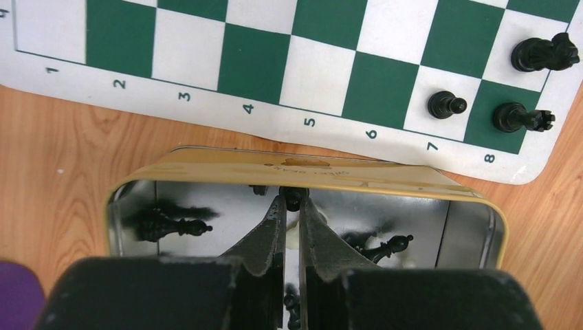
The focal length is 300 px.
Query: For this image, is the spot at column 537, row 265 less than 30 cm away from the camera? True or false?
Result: True.
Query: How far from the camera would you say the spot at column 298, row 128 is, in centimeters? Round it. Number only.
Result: 17
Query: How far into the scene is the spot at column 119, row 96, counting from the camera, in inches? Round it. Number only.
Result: 7
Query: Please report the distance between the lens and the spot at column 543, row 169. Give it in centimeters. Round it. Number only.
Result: 18
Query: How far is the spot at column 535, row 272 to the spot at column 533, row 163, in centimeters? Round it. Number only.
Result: 8
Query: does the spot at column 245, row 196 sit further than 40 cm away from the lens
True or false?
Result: False.
